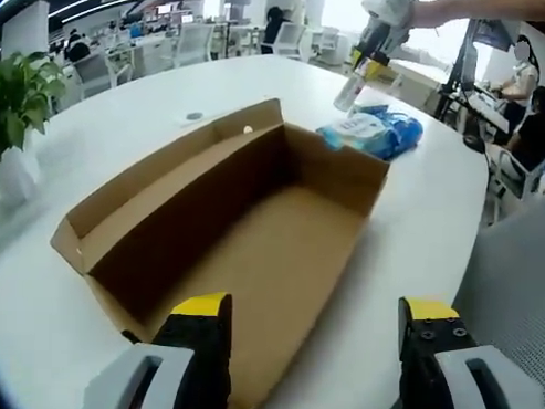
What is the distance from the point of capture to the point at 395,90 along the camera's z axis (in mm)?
2211

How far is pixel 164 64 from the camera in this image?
6.969ft

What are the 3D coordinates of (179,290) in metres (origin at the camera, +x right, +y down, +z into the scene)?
(-0.100, 0.088, 0.220)

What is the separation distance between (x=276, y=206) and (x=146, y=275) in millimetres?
185

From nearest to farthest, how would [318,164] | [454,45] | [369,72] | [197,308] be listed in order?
[197,308] → [318,164] → [369,72] → [454,45]

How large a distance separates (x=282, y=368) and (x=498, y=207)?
219.2 cm

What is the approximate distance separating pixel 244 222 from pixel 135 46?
309.1 cm

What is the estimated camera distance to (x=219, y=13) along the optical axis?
2.83 meters

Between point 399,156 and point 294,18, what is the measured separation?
307.5 centimetres

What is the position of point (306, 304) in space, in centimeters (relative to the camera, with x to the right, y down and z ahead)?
(3.2, 10.0, 21.7)

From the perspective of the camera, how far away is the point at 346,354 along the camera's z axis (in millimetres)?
183

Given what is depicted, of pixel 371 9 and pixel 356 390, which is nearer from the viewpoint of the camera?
pixel 356 390

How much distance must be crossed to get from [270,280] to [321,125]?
0.38 m

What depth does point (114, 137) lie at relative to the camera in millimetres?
435

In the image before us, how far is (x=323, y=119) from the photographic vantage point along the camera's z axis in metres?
0.51

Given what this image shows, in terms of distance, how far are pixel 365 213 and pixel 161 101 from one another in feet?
2.00

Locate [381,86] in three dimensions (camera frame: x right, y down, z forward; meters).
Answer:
(1.800, -2.029, 3.315)

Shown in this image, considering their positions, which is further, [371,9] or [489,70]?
[489,70]

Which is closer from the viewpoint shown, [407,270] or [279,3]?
[407,270]

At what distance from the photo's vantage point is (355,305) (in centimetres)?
21.9

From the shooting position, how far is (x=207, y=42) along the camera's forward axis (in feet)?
6.98

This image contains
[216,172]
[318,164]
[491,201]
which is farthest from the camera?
[491,201]

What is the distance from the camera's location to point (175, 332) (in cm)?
8.0
